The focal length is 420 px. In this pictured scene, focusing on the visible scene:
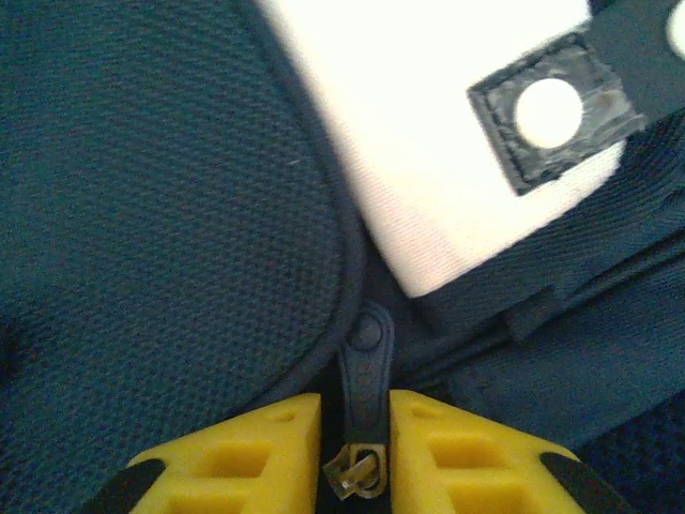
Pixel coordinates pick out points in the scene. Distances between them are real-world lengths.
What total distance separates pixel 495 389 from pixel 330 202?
2.18 inches

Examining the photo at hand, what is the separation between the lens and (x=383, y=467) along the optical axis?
3.15 inches

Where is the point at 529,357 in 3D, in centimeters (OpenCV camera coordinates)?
(4.1, 2.2, 9.3)

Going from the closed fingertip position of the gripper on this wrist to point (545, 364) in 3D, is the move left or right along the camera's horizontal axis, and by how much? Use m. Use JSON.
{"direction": "right", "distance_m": 0.043}

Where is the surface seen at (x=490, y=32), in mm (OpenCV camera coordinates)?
(27, -42, 78)

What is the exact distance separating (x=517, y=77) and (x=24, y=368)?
110mm

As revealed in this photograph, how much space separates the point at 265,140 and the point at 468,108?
38 mm

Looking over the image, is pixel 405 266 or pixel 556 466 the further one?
pixel 405 266

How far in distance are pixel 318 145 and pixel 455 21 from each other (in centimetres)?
3.4

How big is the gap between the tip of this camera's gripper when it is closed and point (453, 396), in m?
0.023

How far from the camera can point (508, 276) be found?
0.085 metres

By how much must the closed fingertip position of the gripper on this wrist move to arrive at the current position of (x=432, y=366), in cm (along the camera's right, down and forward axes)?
(1.9, -1.0, 0.1)

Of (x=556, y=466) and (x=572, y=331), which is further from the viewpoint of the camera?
(x=572, y=331)

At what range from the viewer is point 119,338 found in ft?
0.267

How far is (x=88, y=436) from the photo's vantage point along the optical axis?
8.0 cm

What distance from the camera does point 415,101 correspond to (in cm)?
7.7

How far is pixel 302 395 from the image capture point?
0.087 meters

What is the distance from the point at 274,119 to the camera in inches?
2.93

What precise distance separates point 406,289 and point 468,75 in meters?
0.043

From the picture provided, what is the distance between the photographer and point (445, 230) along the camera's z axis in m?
0.082

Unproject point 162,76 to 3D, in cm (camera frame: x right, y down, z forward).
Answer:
(-3.3, -3.3, 7.7)

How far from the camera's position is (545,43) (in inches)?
3.09

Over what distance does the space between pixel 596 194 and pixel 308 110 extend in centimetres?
6.0
